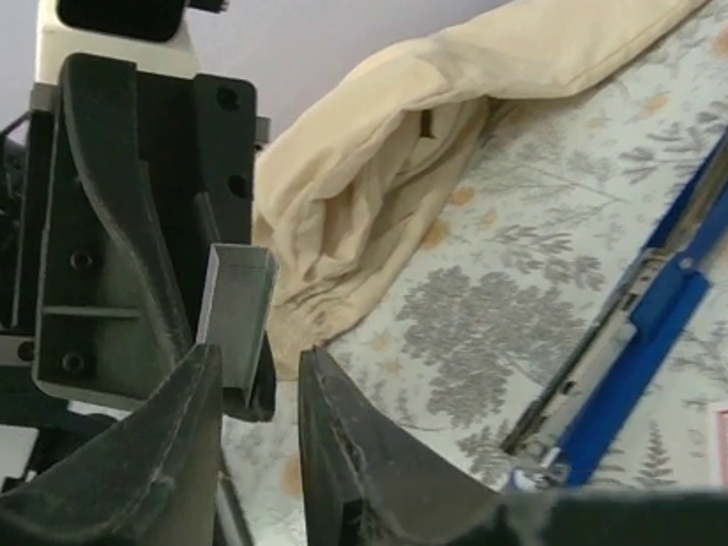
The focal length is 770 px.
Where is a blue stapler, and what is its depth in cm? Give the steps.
Position in the image: (561, 437)
Opposite edges: (639, 257), (700, 299)
Span in pixels = √((700 − 639)² + (299 − 257)²) = 74 px
Real span ≈ 3.6 cm
Depth = focal length × real span ÷ span in pixels = 770 × 3.6 ÷ 74 = 37.5 cm
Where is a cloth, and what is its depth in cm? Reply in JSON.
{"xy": [363, 166], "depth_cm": 55.8}
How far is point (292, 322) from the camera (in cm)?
59.0
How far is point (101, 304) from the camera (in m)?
0.219
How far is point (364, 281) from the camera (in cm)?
58.3
